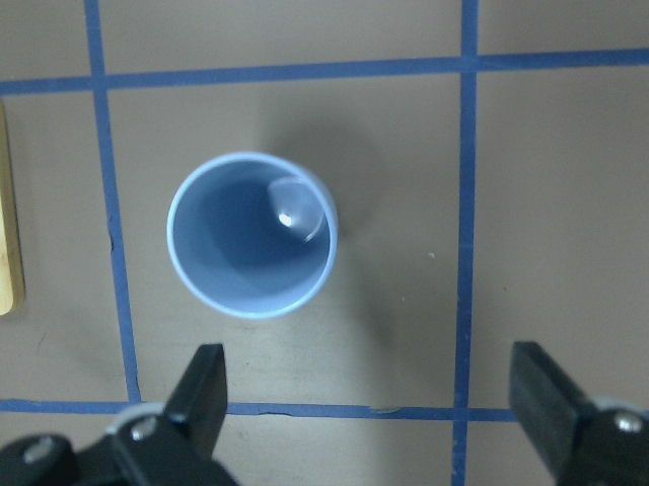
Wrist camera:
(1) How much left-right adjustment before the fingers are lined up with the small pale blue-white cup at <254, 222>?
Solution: left by 6.7 cm
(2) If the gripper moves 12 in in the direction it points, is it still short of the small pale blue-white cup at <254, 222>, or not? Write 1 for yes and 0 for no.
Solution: 0
